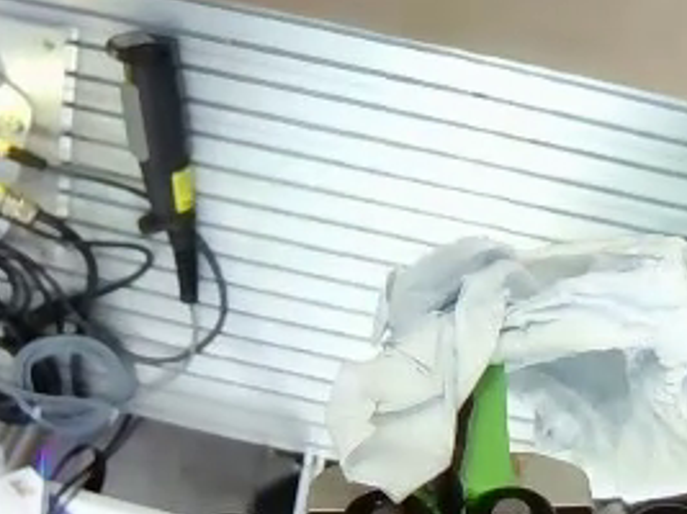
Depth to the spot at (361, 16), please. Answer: 59.7 centimeters
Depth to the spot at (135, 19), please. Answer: 76.8 centimeters
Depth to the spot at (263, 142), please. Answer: 81.8 centimeters
